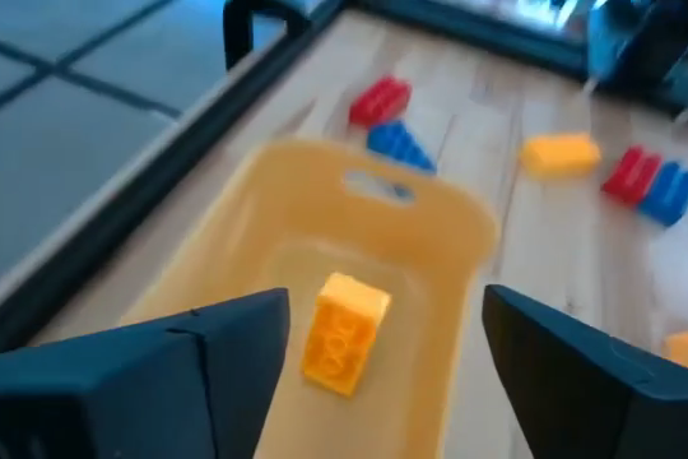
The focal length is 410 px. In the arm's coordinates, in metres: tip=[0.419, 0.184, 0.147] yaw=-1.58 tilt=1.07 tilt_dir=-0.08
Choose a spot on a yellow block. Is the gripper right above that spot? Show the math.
Yellow block: at (345, 333)
Spot straight below the gripper: (335, 444)
Error right in the image ≈ 0.001 m
Error up in the image ≈ 0.041 m
Image right, in the arm's axes = (cos(yaw), sin(yaw)) = (cos(-1.58), sin(-1.58)) = (-0.009, -1.000)
Image up, in the arm's axes = (-sin(yaw), cos(yaw)) = (1.000, -0.009)
Move = error right × image right + error up × image up = 0.001 × (-0.009, -1.000) + 0.041 × (1.000, -0.009) = (0.041, -0.001) m
New position = tip + move = (0.419, 0.184) + (0.041, -0.001) = (0.460, 0.183) m
Length of the move = √(0.041² + (-0.001)²) = 0.041 m
Lined up (within 0.02 m)? 0.041 ≥ 0.02, so no
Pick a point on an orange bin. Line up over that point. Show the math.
Orange bin: at (449, 218)
Spot straight below the gripper: (335, 444)
Error right in the image ≈ 0.057 m
Error up in the image ≈ 0.105 m
Image right, in the arm's axes = (cos(yaw), sin(yaw)) = (cos(-1.58), sin(-1.58)) = (-0.009, -1.000)
Image up, in the arm's axes = (-sin(yaw), cos(yaw)) = (1.000, -0.009)
Move = error right × image right + error up × image up = 0.057 × (-0.009, -1.000) + 0.105 × (1.000, -0.009) = (0.104, -0.058) m
New position = tip + move = (0.419, 0.184) + (0.104, -0.058) = (0.523, 0.126) m
Length of the move = √(0.104² + (-0.058)²) = 0.119 m
Lined up before moving (within 0.02 m)? 0.119 ≥ 0.02, so no
